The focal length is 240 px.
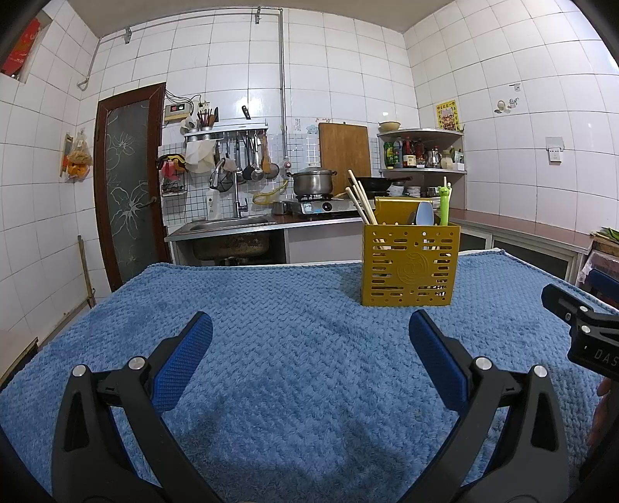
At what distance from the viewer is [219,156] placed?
1.519 metres

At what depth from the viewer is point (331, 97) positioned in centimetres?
168.0

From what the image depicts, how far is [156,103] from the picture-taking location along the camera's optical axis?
1.291m

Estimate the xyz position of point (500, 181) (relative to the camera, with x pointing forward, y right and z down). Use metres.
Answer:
(1.273, 1.389, -0.471)

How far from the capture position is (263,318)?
0.339 meters

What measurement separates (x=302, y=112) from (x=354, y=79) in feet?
2.023

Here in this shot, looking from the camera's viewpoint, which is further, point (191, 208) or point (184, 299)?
point (191, 208)

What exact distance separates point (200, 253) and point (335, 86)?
1.665 m

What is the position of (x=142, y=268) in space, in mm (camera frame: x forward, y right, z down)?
(1558, -1330, 174)

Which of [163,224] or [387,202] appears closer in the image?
[387,202]

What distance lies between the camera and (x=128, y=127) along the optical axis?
1.273 meters

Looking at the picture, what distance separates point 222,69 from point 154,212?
1.219 m

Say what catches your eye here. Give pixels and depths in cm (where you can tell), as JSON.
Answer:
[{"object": "brown door", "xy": [129, 177], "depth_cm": 137.7}, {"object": "blue knitted blanket", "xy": [294, 348], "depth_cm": 27.0}, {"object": "steel sink", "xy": [228, 224]}, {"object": "pot", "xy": [312, 182], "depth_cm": 138.3}]

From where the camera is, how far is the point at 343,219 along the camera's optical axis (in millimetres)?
1273

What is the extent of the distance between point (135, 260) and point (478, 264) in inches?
82.05

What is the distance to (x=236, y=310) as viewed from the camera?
35.8cm

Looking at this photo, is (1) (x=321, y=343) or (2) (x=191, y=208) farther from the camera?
(2) (x=191, y=208)

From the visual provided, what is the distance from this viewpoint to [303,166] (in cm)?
173.9
